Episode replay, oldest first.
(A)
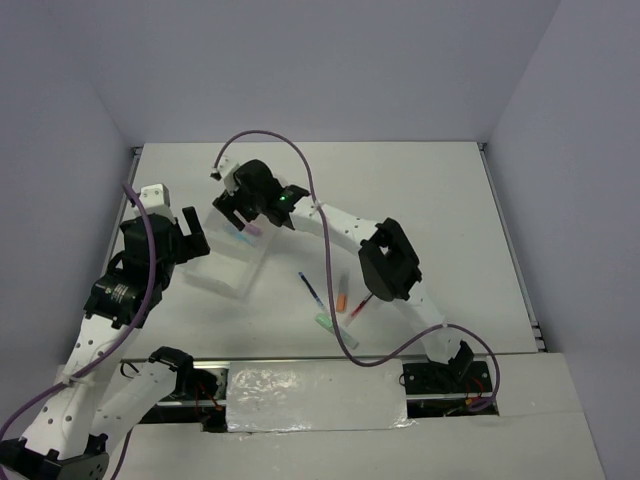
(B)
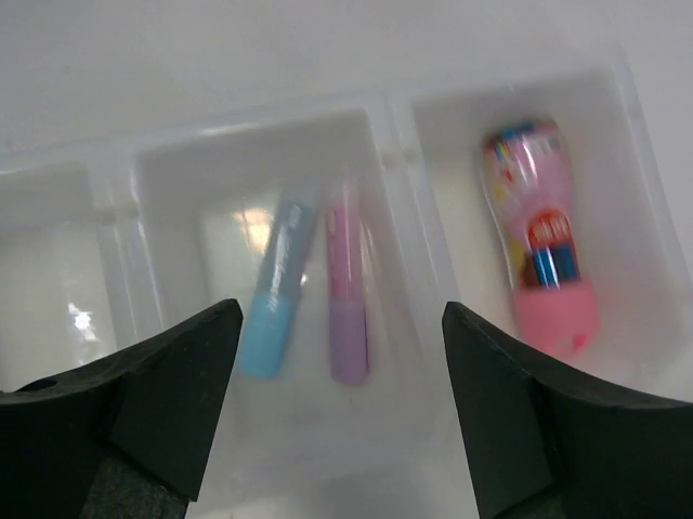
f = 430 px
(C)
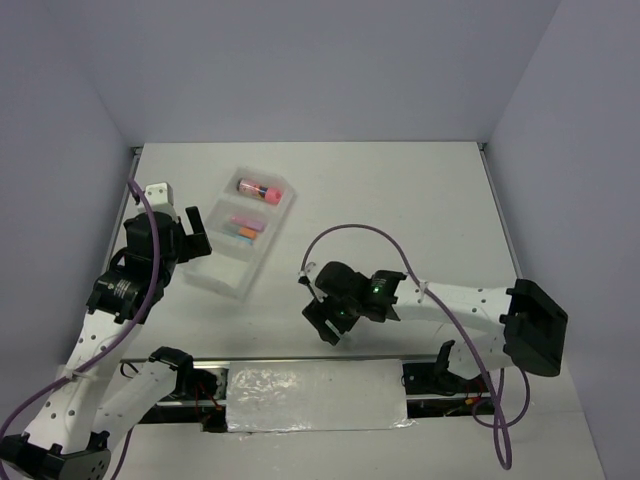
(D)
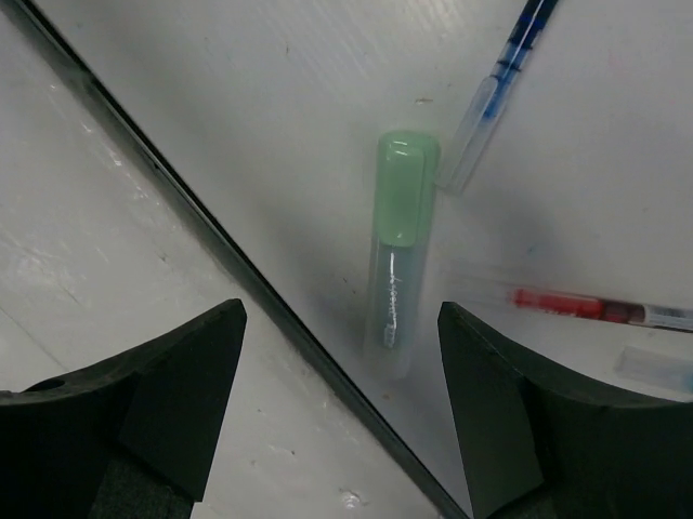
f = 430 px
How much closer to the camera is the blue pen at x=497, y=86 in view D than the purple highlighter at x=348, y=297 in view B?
2.8 inches.
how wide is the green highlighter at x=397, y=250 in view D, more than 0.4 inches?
Yes.
